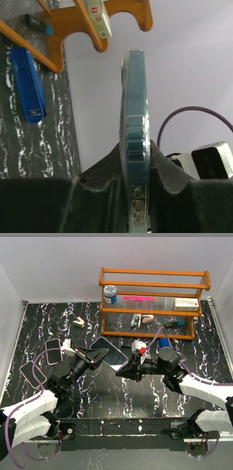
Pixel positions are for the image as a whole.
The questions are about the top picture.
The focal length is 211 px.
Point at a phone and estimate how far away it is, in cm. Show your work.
Pixel: (134, 97)
Edge pixels: (120, 141), (149, 141)
Span in pixels = 149 - 120 = 29 px
Physical span ≈ 1.3 cm
Depth = focal length × physical span / span in pixels = 211 × 1.3 / 29 = 9.5 cm
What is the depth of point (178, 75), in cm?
77.8
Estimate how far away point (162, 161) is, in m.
0.10
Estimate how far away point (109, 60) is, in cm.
78.3
